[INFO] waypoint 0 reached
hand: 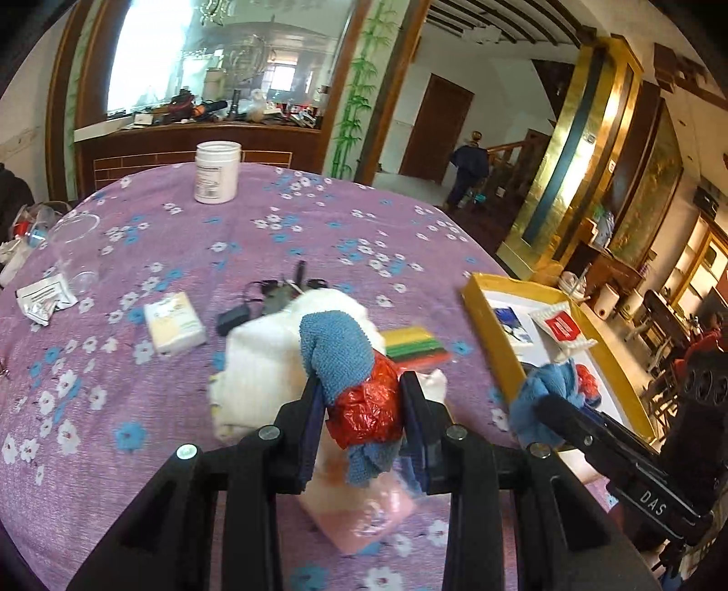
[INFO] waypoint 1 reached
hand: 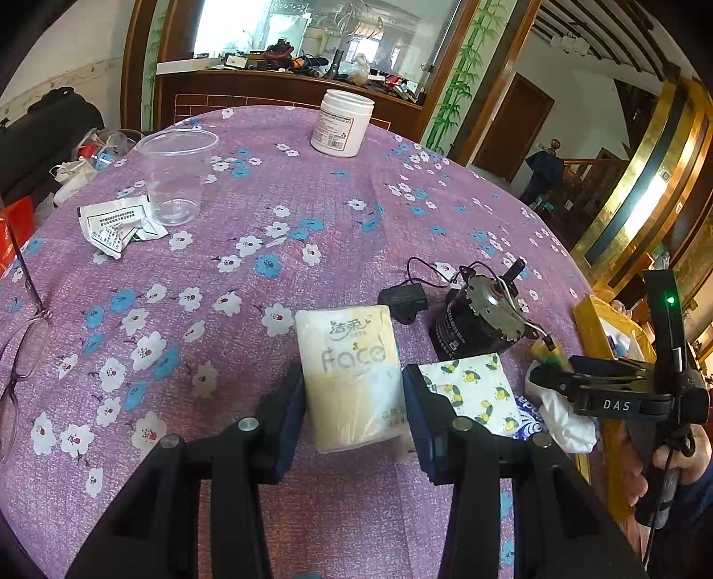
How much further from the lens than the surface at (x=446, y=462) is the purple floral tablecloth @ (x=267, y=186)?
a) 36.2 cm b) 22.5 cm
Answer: b
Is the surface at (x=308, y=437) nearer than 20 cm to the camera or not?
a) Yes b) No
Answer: a
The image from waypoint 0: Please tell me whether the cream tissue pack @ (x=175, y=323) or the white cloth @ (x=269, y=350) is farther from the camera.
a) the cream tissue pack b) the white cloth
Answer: a
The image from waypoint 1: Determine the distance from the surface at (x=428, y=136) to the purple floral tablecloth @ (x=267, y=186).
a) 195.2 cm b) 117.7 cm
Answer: b
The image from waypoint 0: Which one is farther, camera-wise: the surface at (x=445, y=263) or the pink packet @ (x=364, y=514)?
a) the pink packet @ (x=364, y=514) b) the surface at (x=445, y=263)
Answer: b
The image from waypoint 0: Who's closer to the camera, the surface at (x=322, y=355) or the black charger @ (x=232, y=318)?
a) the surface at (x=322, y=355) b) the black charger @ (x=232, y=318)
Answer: a
